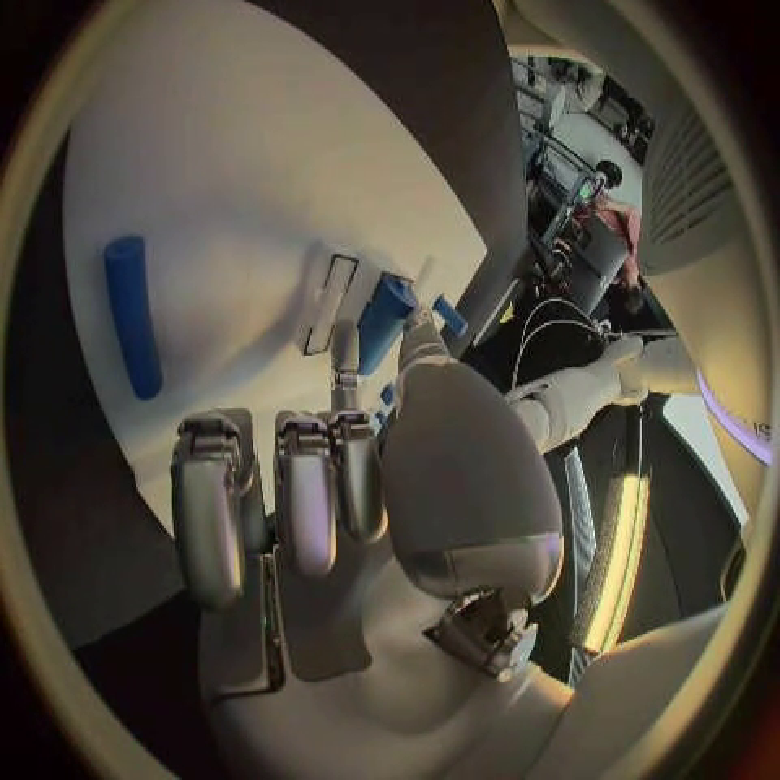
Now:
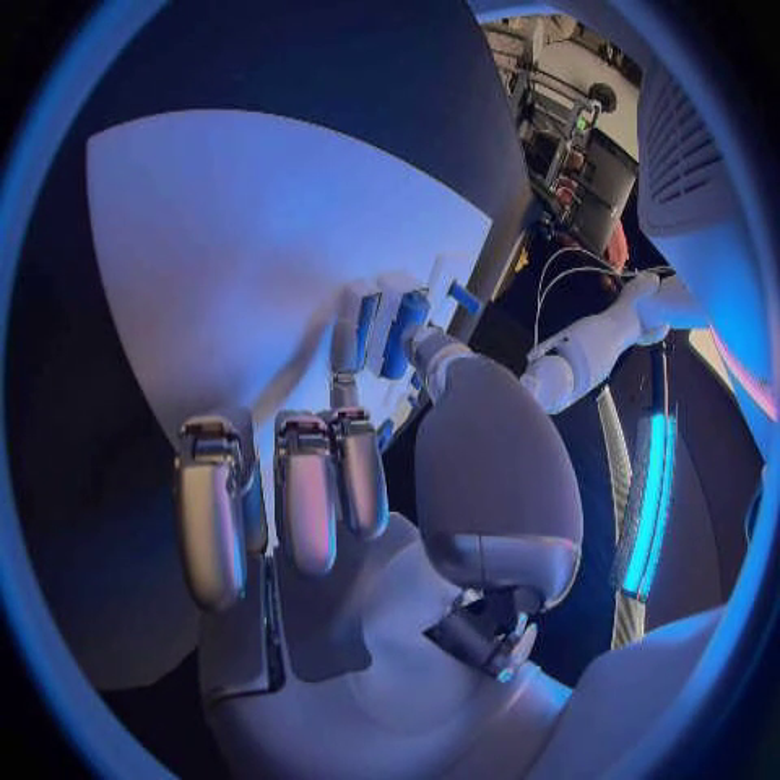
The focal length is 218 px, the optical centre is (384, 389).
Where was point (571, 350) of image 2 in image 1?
[549, 396]
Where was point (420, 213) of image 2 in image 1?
[417, 200]
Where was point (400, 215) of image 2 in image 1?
[397, 190]
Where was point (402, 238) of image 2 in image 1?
[394, 217]
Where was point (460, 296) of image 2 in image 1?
[447, 313]
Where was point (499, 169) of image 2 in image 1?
[502, 199]
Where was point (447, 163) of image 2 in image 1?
[453, 162]
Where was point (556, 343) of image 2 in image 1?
[535, 389]
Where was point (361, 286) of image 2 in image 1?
[341, 248]
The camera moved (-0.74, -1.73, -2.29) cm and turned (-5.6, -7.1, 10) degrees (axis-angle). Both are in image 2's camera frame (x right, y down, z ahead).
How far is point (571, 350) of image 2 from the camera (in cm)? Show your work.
In image 1: (549, 396)
Lens distortion: too large to triangulate
Estimated depth ≈ 31.5 cm
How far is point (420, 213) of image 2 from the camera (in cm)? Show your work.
In image 1: (417, 200)
Lens distortion: too large to triangulate
Estimated depth ≈ 13.6 cm
